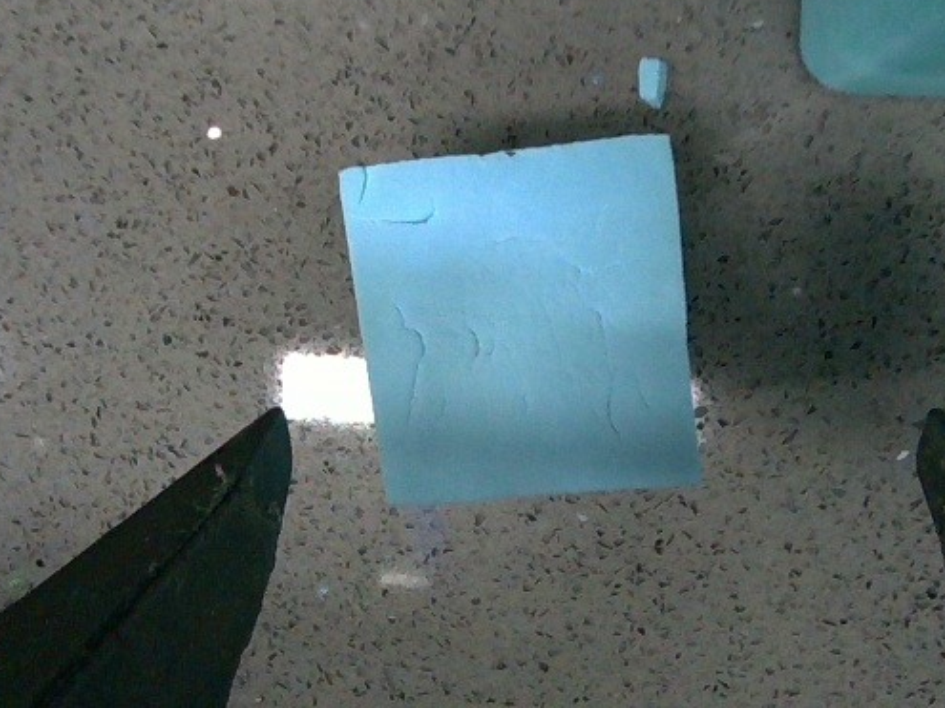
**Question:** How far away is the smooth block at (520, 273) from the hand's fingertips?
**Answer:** roughly 0.037 meters

